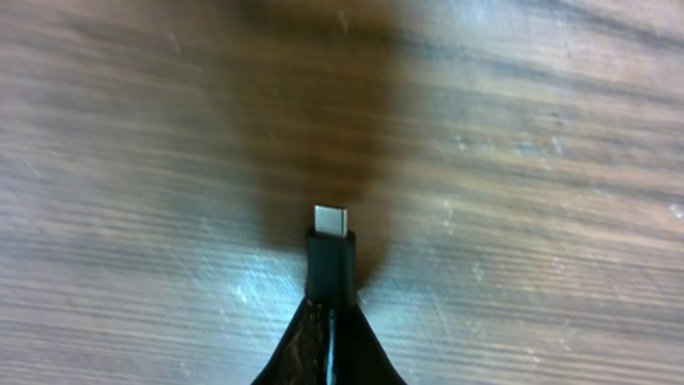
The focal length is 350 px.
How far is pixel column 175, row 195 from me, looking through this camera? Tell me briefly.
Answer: The camera is 8.5 cm from pixel column 175, row 195.
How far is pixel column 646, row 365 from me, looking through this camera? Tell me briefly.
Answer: The camera is 10.7 cm from pixel column 646, row 365.
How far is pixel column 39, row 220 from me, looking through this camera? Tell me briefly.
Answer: The camera is 8.8 cm from pixel column 39, row 220.
